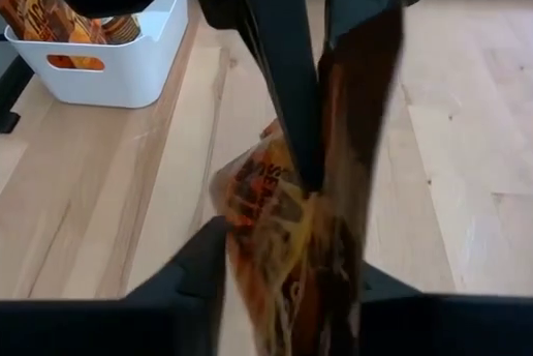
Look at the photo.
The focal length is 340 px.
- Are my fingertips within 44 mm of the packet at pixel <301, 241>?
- Yep.
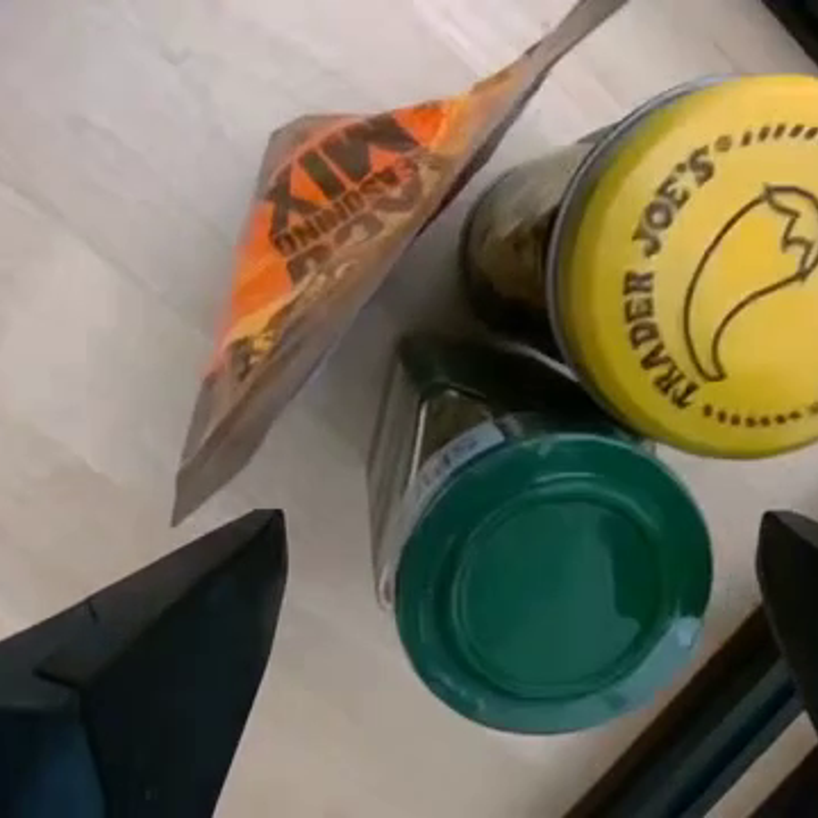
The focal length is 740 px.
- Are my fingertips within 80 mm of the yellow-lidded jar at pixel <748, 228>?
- Yep.
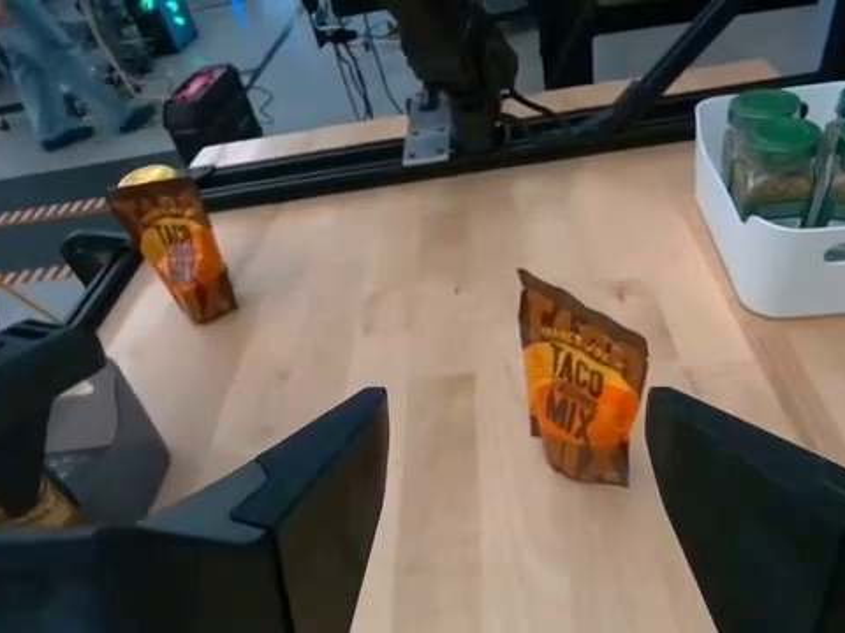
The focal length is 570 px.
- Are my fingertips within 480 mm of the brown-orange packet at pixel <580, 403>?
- Yep.
